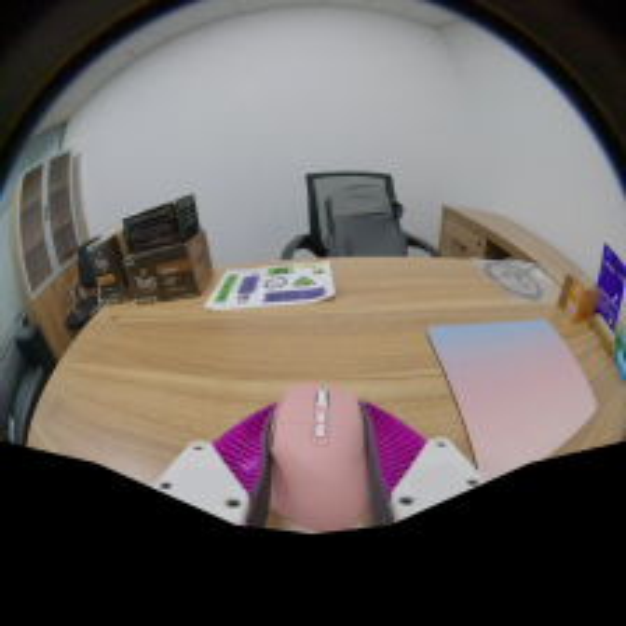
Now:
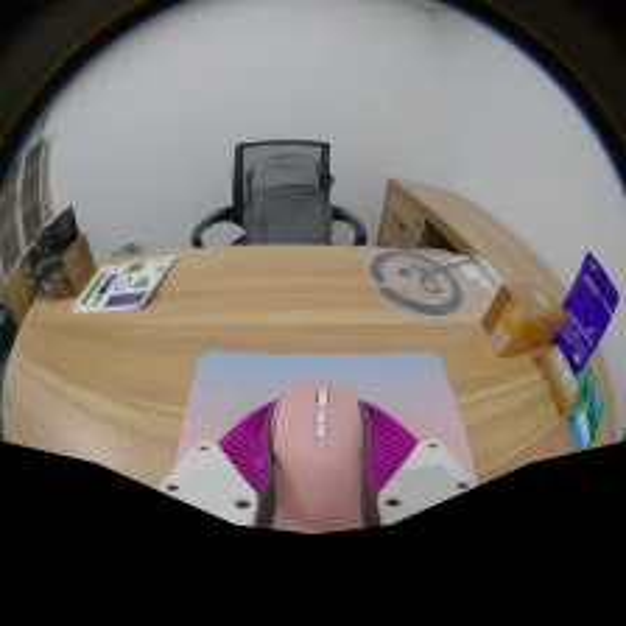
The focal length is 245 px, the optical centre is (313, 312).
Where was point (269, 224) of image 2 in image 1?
[354, 250]
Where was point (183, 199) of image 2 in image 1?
[242, 230]
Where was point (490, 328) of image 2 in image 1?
[563, 305]
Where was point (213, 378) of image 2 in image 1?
[446, 344]
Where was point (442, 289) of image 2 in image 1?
[530, 285]
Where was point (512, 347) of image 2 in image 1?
[577, 316]
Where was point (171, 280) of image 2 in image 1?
[339, 280]
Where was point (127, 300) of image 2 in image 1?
[297, 296]
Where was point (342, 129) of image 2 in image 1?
[391, 161]
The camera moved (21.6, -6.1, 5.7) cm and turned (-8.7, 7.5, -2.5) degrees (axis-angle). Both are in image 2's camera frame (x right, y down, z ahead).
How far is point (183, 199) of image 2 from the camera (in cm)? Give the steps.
Match in image 1: (242, 230)
Lens distortion: too large to triangulate
Estimated depth ≈ 132.8 cm
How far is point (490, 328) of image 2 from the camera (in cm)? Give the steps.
Match in image 1: (563, 305)
Lens distortion: too large to triangulate
Estimated depth ≈ 27.5 cm
